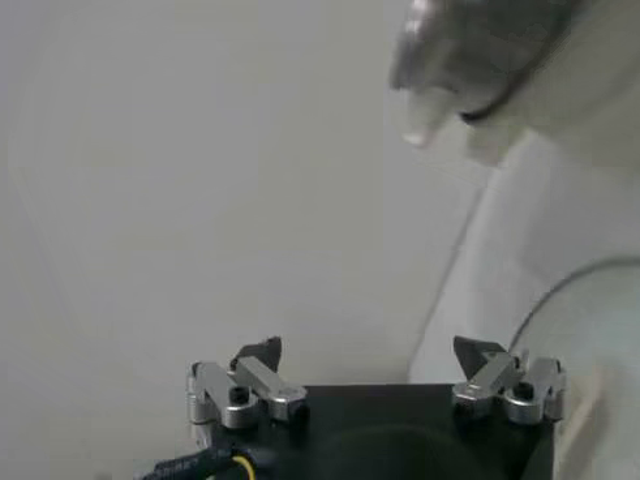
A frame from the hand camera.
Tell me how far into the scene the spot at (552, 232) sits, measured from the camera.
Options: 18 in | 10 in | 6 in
18 in

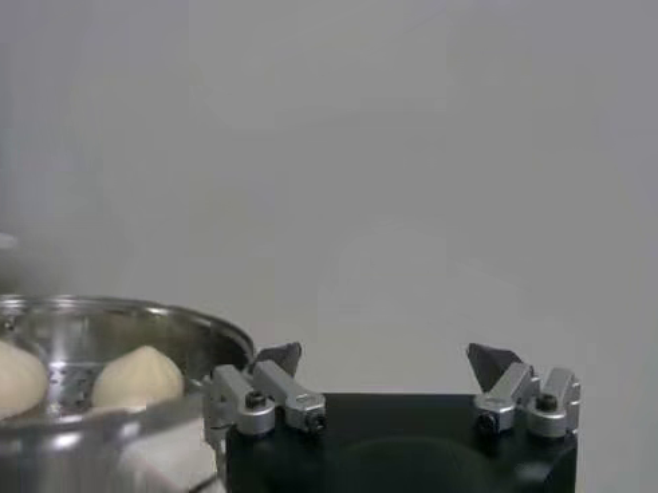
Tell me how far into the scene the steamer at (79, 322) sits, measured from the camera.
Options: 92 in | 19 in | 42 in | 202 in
19 in

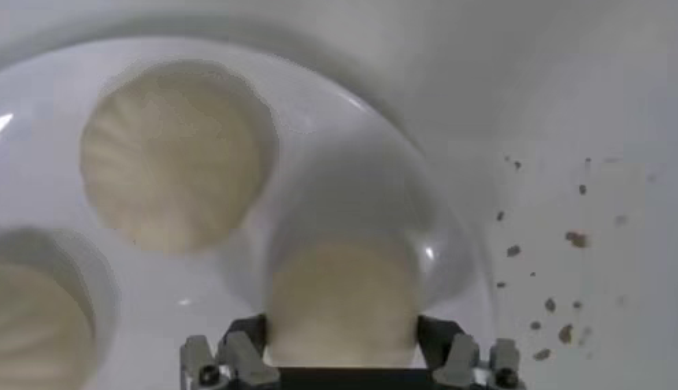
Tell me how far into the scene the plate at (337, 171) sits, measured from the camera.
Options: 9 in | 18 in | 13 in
9 in

